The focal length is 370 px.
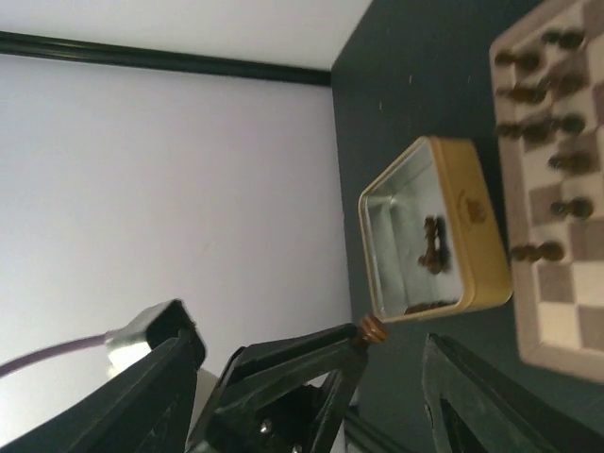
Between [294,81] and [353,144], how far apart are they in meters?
0.258

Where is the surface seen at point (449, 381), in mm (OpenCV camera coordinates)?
(32, 32, 77)

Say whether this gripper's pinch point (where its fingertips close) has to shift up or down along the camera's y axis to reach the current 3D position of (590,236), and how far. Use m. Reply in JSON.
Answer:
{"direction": "up", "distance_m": 0.027}

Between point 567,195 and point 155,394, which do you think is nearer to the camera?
point 155,394

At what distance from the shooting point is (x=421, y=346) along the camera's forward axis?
493 mm

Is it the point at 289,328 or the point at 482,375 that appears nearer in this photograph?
the point at 482,375

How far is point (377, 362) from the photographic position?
0.619m

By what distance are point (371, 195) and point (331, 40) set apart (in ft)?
1.408

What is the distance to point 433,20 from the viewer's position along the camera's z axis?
0.457 meters

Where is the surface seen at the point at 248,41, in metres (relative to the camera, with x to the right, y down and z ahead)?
(-0.102, -0.385, 0.758)

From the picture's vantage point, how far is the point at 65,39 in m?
0.705

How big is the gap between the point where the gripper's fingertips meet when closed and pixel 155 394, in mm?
39

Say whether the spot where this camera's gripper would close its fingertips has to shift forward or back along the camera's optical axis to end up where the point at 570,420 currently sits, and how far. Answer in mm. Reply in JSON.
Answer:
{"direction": "back", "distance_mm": 41}

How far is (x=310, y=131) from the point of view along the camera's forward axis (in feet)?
2.749

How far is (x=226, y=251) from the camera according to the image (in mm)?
740

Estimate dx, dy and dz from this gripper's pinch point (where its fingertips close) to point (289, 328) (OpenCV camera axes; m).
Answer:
(-0.021, 0.171, 0.651)

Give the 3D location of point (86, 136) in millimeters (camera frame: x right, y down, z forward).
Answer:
(-408, -176, 705)

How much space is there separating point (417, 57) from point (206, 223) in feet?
1.567

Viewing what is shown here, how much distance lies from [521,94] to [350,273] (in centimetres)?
47.2

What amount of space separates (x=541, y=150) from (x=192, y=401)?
0.315 meters

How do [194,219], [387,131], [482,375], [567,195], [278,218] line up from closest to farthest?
[482,375]
[567,195]
[387,131]
[194,219]
[278,218]

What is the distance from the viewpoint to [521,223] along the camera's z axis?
31.1 centimetres

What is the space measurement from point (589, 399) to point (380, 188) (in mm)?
322

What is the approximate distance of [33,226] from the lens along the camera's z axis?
0.651 m

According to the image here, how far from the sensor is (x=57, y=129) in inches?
27.22

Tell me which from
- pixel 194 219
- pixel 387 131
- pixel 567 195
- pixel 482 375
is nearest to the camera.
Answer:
pixel 482 375

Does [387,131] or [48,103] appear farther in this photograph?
[48,103]
